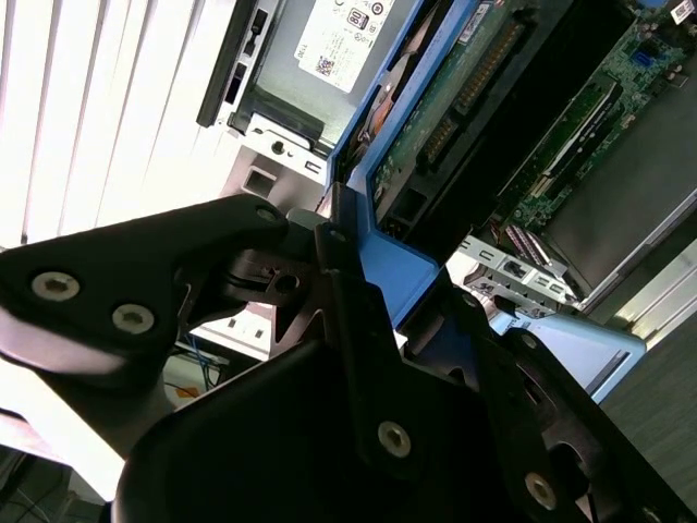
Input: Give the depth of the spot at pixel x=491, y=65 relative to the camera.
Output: The camera is 11.1 centimeters from the spot at pixel x=491, y=65.
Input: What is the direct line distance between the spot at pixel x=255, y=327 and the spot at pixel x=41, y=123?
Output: About 34.4 centimeters apart.
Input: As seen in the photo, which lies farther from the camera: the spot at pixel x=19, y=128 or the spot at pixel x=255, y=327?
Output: The spot at pixel x=255, y=327 lies farther out.
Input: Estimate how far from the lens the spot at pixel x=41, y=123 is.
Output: Depth: 46.1 centimeters.
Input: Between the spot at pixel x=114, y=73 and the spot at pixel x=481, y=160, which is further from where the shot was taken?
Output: The spot at pixel x=114, y=73 is the more distant one.
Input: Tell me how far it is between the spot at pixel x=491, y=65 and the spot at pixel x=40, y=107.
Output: Just about 51.0 centimeters.
